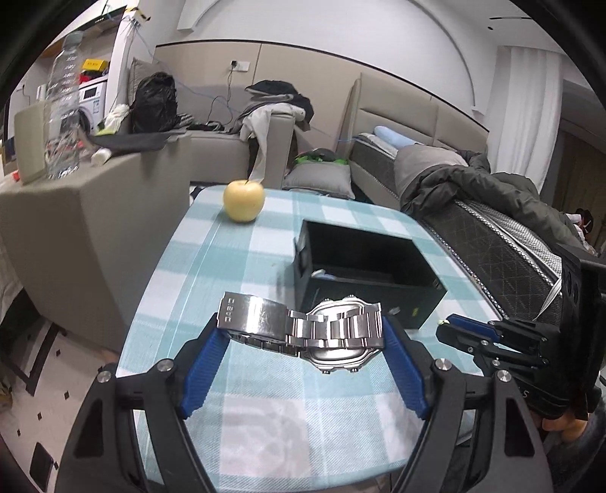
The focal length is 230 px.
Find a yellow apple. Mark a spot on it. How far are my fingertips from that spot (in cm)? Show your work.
Where the fingertips would meet: at (302, 319), depth ≈ 13.1 cm
Yellow apple: at (242, 195), depth ≈ 36.8 cm
Ahead = object depth - fingertip depth = 36.8 - 13.1 = 23.7 cm
Right of the fingertips ≈ -9.9 cm
Down from the fingertips ≈ -13.9 cm
Total distance = √(ahead² + right² + down²) = √(23.7² + (-9.9)² + (-13.9)²) = 29.2 cm
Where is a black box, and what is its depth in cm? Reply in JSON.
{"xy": [375, 267], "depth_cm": 35.6}
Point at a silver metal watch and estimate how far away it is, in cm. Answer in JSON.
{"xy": [339, 334], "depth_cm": 10.8}
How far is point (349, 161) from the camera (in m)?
1.782
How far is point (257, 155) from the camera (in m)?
1.225
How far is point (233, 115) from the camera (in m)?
1.486
